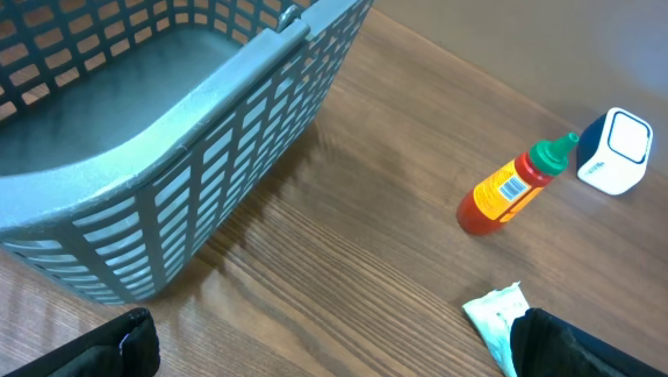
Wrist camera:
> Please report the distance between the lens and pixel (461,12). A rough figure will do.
around 69 centimeters
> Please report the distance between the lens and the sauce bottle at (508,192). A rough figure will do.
around 44 centimeters
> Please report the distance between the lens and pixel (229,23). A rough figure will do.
around 52 centimeters
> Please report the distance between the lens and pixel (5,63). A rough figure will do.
around 37 centimeters
